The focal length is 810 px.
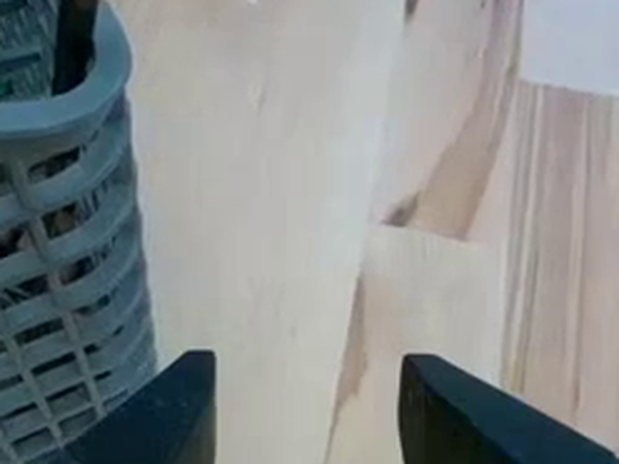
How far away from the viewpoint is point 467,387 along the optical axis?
9.4cm

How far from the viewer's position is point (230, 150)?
10.96 inches

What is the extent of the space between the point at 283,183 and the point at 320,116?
0.109 feet

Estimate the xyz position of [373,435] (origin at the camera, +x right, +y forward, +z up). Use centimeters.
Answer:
(1.7, 22.8, -5.7)

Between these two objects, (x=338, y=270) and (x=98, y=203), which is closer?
(x=98, y=203)

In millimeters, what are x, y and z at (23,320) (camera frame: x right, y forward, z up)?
(-51, 139, -16)

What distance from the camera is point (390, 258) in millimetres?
261

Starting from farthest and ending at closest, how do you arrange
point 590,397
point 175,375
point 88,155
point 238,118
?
point 238,118
point 590,397
point 88,155
point 175,375

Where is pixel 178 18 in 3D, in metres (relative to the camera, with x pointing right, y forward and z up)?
(-0.052, 0.313, 0.083)

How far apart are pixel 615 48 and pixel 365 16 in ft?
0.313

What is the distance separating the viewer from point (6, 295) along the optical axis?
0.131m

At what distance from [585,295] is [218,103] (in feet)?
0.453

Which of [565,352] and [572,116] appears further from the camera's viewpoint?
[572,116]

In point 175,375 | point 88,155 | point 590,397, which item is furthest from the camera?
point 590,397

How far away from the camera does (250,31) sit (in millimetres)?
312

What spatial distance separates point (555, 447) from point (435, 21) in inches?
10.51

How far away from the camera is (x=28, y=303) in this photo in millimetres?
136

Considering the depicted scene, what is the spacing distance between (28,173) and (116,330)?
58 mm

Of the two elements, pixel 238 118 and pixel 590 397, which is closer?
pixel 590 397

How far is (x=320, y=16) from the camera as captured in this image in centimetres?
32.0

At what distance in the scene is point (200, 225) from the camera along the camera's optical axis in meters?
0.260

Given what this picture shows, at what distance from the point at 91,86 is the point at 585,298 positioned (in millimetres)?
194

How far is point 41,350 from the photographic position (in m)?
0.150
